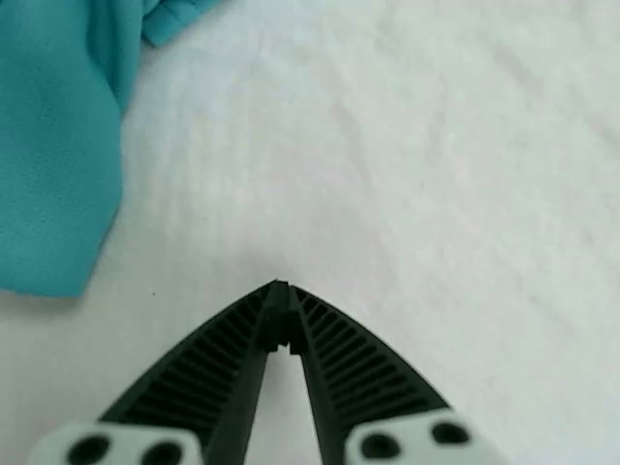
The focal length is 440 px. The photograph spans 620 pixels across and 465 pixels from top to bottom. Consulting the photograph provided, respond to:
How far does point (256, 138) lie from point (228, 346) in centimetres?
7.3

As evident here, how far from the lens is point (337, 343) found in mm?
101

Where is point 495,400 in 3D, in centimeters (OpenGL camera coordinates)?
(5.5, -5.0, -13.0)

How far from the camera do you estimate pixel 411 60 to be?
14.1cm

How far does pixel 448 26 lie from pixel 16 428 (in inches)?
7.76

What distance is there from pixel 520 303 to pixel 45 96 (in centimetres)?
14.6

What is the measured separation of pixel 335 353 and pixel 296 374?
0.047m

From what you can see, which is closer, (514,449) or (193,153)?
(514,449)

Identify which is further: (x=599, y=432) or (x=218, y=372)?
(x=599, y=432)

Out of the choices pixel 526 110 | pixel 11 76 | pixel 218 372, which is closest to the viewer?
pixel 218 372

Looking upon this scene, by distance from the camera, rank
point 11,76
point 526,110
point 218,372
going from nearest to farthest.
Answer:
point 218,372, point 11,76, point 526,110

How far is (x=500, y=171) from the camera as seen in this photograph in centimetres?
13.4

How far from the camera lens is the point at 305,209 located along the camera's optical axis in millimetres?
142

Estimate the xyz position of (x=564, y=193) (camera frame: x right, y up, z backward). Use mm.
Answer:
(76, 12, -131)

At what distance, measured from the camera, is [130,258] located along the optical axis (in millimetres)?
150

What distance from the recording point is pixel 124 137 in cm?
15.4

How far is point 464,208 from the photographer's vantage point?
135 millimetres

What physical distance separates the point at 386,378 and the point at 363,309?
0.048m

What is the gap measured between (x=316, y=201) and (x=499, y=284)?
6.1 centimetres

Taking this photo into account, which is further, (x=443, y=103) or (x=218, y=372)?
(x=443, y=103)

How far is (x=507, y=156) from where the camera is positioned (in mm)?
134

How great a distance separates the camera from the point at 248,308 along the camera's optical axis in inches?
4.62

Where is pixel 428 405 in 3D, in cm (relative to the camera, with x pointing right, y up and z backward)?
(2.3, -3.3, -8.3)
